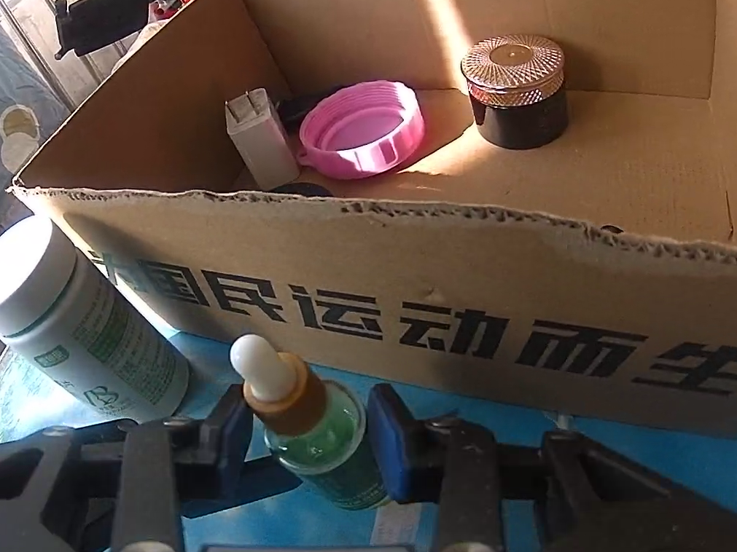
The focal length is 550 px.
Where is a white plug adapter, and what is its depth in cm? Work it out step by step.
Pixel: (259, 138)
Edge pixels: (237, 150), (284, 131)
Apparent span = √((284 − 237)² + (150 − 131)²) = 51 px
True span ≈ 3.0 cm
Distance from the camera = focal length × true span / apparent span = 550 × 3.0 / 51 = 32.4 cm
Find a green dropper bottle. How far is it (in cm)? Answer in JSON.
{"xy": [325, 433], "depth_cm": 12.8}
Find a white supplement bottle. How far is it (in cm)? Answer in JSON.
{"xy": [81, 328], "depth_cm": 21.0}
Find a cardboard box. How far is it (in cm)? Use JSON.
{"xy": [518, 335], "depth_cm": 15.5}
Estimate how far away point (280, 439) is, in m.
0.126
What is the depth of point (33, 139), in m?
1.386
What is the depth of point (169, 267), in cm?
22.2
